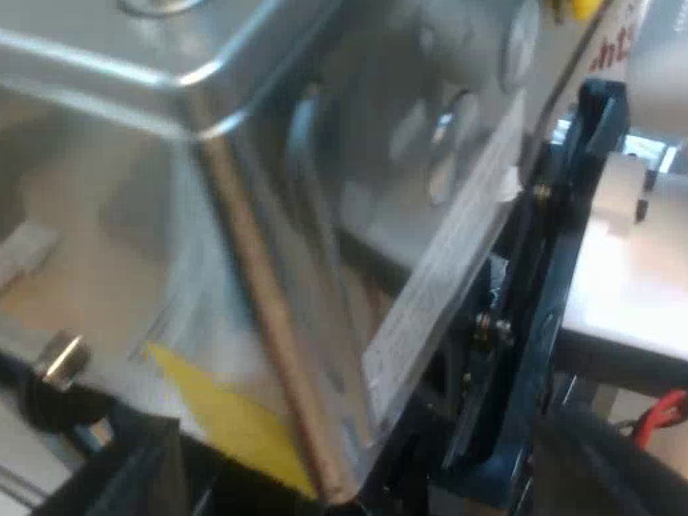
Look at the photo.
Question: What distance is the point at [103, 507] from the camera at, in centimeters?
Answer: 8.8 cm.

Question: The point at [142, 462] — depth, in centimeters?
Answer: 9.9 cm.

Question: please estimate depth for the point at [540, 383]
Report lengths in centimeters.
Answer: 20.5 cm.

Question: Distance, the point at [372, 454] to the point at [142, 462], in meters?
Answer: 0.056 m.

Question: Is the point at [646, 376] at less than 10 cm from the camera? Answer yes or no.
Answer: No.

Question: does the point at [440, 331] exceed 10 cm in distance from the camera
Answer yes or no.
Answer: Yes.

